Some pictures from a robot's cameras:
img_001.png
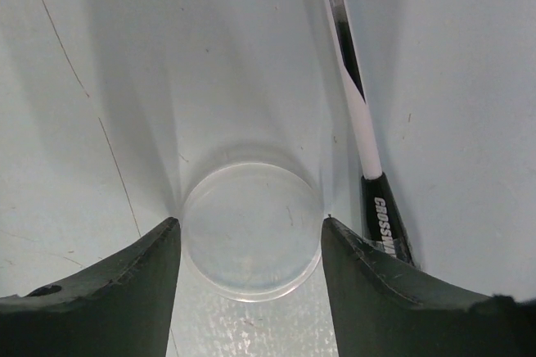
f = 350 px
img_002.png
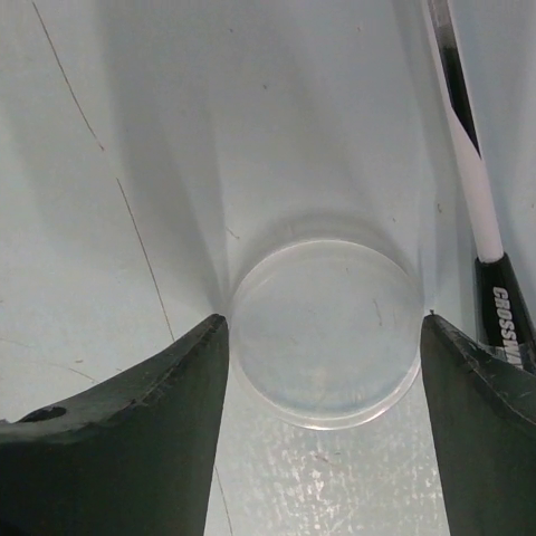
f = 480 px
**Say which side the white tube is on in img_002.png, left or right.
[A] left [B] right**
B

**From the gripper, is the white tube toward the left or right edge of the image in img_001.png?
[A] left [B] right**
B

